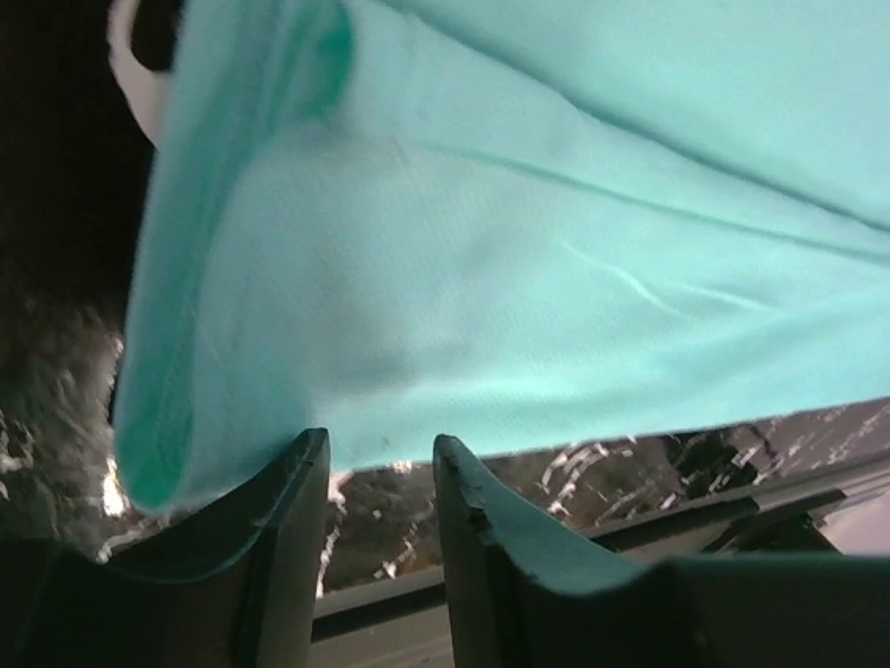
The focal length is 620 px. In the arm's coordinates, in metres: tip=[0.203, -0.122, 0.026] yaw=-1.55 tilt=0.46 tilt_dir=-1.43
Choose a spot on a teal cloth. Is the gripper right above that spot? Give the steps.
Teal cloth: pixel (509, 216)
Going straight down, the gripper lands at: (361, 412)
Error right in the image ~ 0.035 m
Error up in the image ~ 0.049 m
Image right, in the arm's axes = (cos(yaw), sin(yaw)) = (cos(-1.55), sin(-1.55)) = (0.021, -1.000)
Image up, in the arm's axes = (-sin(yaw), cos(yaw)) = (1.000, 0.021)
Move = error right * image right + error up * image up = 0.035 * (0.021, -1.000) + 0.049 * (1.000, 0.021) = (0.050, -0.034) m
New position = tip + move = (0.203, -0.122) + (0.050, -0.034) = (0.253, -0.156) m
Length of the move = sqrt(0.050**2 + (-0.034)**2) = 0.060 m
Lined up (within 0.02 m)? 0.060 >= 0.02, so no
